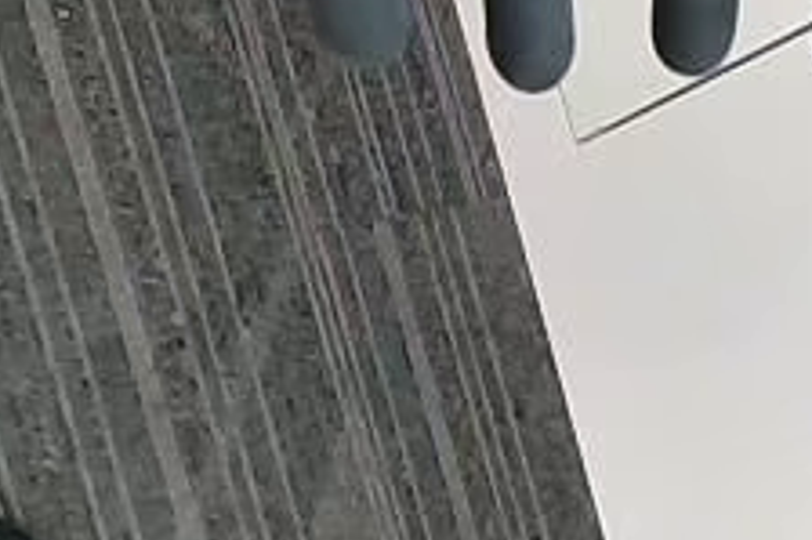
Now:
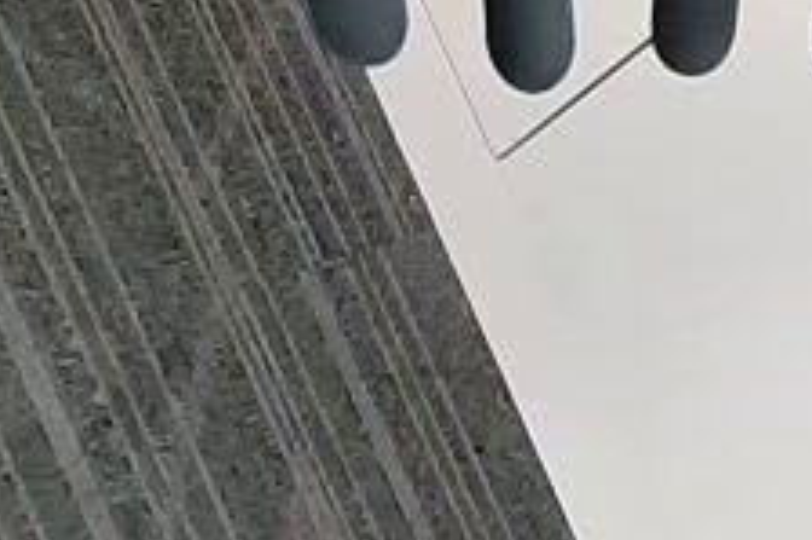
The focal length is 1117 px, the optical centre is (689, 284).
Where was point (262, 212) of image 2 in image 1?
[348, 159]
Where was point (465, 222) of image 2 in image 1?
[538, 194]
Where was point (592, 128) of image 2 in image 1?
[674, 132]
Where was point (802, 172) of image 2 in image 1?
out of view
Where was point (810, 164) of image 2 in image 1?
out of view
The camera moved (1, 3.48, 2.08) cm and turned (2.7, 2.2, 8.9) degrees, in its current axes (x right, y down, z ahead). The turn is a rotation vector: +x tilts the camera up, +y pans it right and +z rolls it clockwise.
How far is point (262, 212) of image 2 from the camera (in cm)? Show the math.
Same point in image 1: (348, 159)
Lens distortion: small
With the camera's turn undone = (348, 159) rotated by (-2.7, -2.2, -8.9) degrees = (290, 269)
Disparity in y = 269 - 212 = 57 px
Pixels from centre = 269 - 284 = -15 px
Depth = (focal length * move down - pixels from centre * move ahead) / disparity = (1117 * 3.48 - (-15) * 2.08) / 57 = (3887.16 - (-31.2)) / 57 = 3918.36 / 57 = 68.7 cm
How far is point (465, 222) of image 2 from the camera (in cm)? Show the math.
Same point in image 1: (538, 194)
Lens distortion: small
With the camera's turn undone = (538, 194) rotated by (-2.7, -2.2, -8.9) degrees = (487, 274)
Disparity in y = 274 - 222 = 52 px
Pixels from centre = 274 - 284 = -10 px
Depth = (focal length * move down - pixels from centre * move ahead) / disparity = (1117 * 3.48 - (-10) * 2.08) / 52 = (3887.16 - (-20.8)) / 52 = 3907.96 / 52 = 75.2 cm
